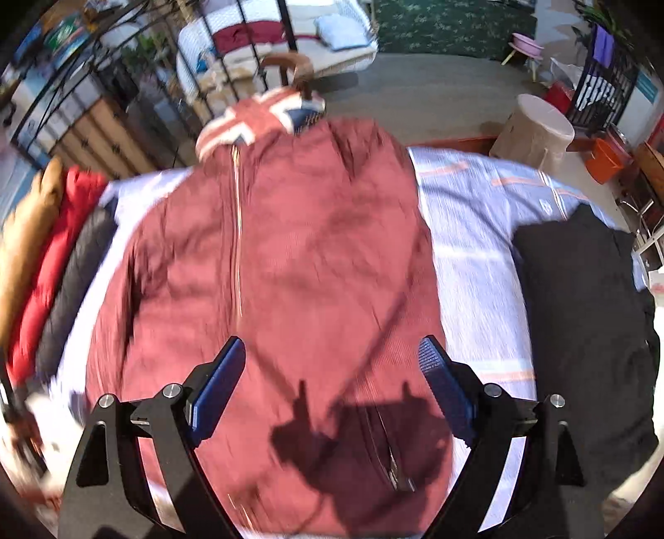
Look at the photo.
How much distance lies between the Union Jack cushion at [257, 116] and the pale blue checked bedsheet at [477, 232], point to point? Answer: 61.3 centimeters.
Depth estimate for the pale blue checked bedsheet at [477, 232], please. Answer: 33.0 centimeters.
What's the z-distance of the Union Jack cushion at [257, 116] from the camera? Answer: 59.4 centimeters.
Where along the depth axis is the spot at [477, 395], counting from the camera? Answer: 7.0 centimeters.
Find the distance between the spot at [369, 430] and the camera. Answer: 22.3 centimeters.
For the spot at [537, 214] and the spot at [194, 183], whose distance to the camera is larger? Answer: The spot at [194, 183].
